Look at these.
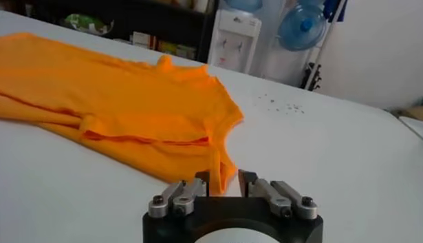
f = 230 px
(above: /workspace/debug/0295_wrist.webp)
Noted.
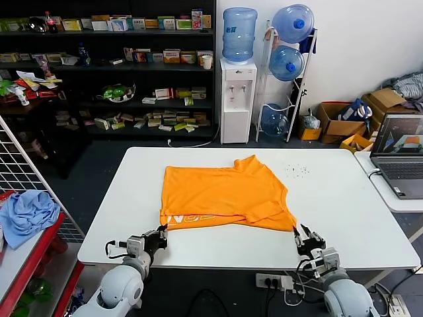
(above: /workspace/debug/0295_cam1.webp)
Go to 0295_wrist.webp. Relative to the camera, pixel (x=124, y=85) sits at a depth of 42.5 centimeters.
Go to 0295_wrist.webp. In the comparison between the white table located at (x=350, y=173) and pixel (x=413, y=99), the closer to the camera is the white table located at (x=350, y=173).
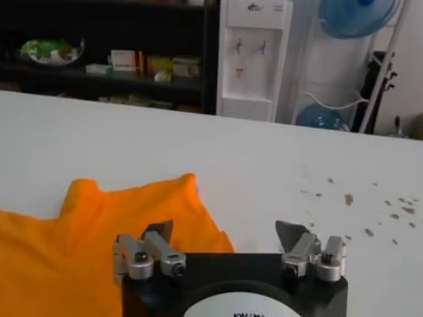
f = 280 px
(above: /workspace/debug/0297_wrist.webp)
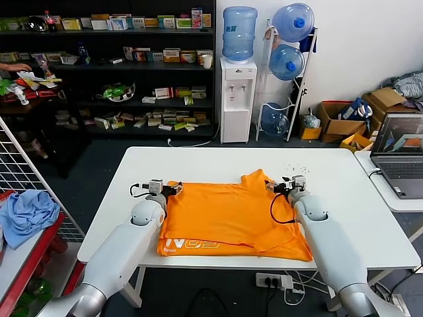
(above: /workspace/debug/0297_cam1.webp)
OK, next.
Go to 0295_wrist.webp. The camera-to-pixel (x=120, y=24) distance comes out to 189.8 centimeters.
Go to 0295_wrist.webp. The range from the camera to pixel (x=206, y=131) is 33.8 centimeters.
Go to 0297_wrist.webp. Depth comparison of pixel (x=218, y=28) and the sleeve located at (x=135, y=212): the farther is pixel (x=218, y=28).
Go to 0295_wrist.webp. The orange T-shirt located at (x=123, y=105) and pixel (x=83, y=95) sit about 6.5 centimeters from each other.
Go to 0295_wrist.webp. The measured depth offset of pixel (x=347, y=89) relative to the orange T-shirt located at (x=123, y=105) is 149.2 centimeters.
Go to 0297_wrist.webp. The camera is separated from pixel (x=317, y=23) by 136.7 centimeters.
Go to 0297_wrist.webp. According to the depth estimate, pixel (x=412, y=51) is 143.8 centimeters from the camera.
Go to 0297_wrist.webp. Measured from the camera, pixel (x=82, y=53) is 173.7 centimeters away.
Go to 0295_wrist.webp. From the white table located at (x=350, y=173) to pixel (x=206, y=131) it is 21.9 centimeters.
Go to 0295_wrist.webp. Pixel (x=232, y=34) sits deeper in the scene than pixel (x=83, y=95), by 109.6 centimeters.
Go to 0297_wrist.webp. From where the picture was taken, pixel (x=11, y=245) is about 22.3 centimeters away.
